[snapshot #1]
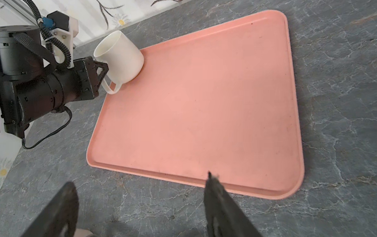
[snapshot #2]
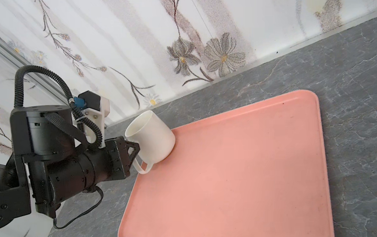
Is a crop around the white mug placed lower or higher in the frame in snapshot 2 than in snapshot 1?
Lower
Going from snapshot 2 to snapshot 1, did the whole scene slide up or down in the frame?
Up
